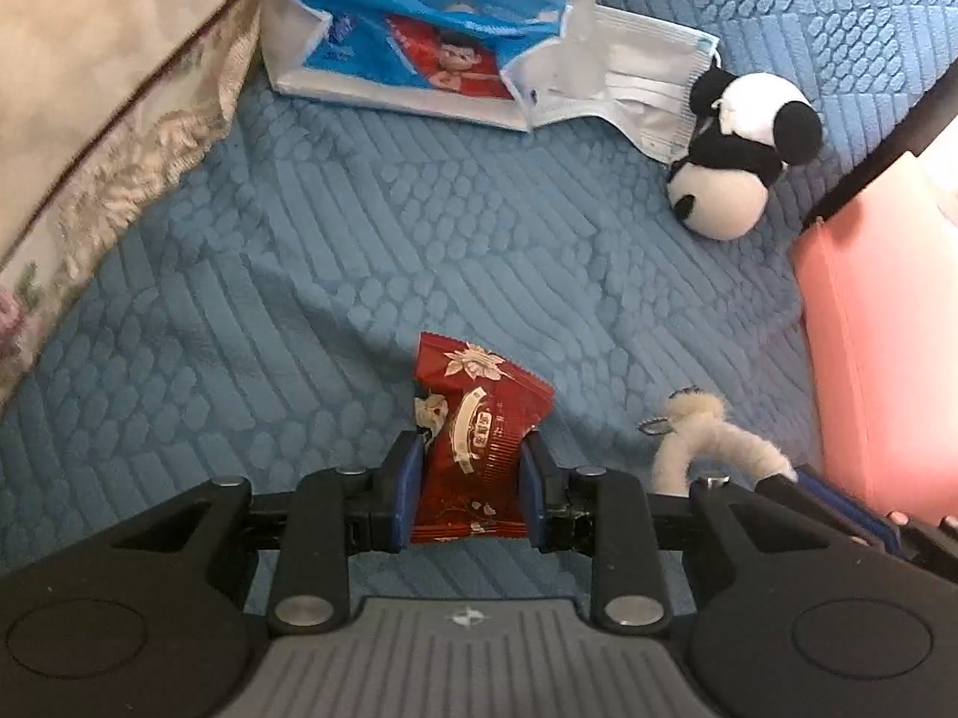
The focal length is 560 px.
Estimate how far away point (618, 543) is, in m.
0.08
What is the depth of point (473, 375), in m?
0.16
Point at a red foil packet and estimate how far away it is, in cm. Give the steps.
Location: (494, 400)
Opposite edges: (481, 533), (485, 349)
Span in pixels = sqrt((485 - 481)^2 + (533 - 349)^2) = 184 px
Physical span ≈ 5.6 cm
Depth = focal length * physical span / span in pixels = 560 * 5.6 / 184 = 17.0 cm
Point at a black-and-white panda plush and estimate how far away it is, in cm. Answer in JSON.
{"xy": [759, 124], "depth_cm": 25.8}
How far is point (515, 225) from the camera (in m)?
0.27
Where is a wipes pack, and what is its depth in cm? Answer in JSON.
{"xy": [361, 30], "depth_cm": 23.3}
